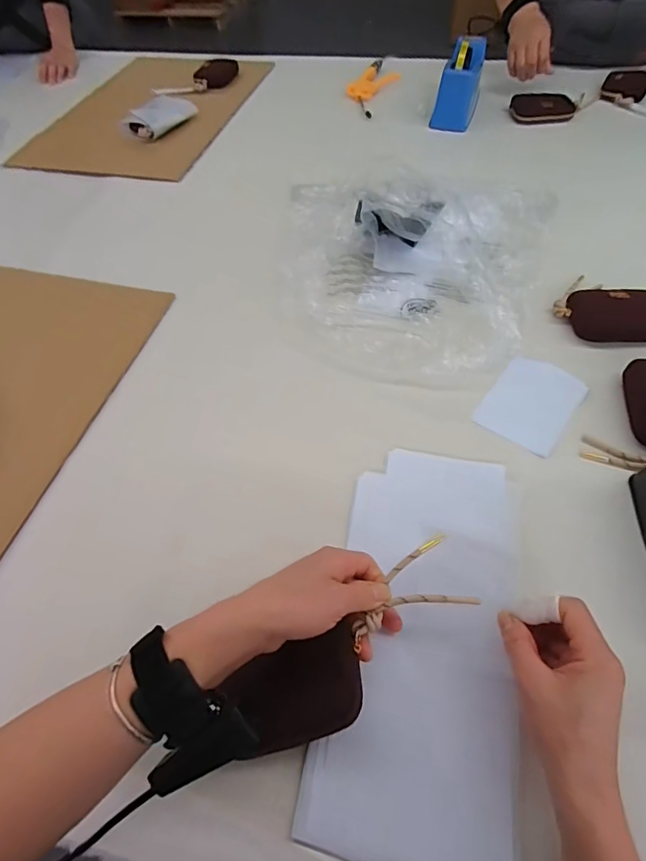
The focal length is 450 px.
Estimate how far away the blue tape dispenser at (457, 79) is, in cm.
85.7
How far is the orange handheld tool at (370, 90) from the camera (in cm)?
94.8
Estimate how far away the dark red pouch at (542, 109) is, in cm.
86.0
